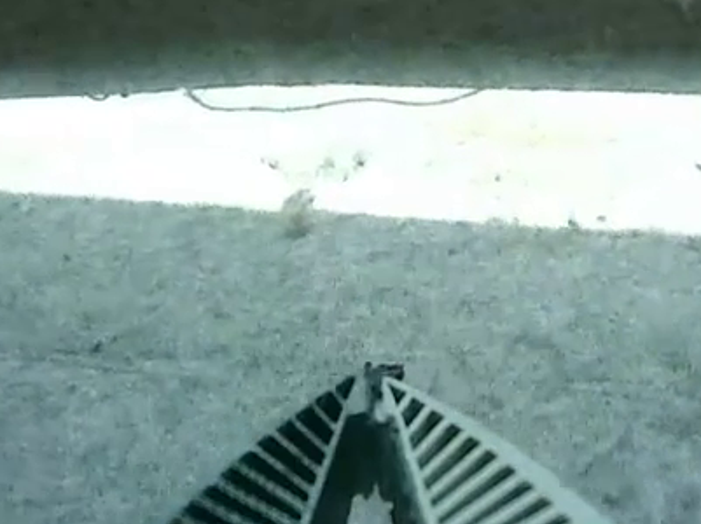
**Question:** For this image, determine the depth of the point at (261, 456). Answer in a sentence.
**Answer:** The point at (261, 456) lies at roughly 10.7 cm from the camera.

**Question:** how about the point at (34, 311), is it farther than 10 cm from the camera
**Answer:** Yes

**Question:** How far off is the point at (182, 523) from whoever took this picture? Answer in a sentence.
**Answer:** By my estimate, the point at (182, 523) is 9.4 cm from the camera.

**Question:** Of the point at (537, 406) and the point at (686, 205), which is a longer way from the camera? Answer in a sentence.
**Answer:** Measured from the camera, the farther of the point at (537, 406) and the point at (686, 205) is the point at (686, 205).

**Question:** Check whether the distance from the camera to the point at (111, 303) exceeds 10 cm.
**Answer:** Yes

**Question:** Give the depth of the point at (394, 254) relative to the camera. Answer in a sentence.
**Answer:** The estimated depth of the point at (394, 254) from the camera is 33.1 cm.

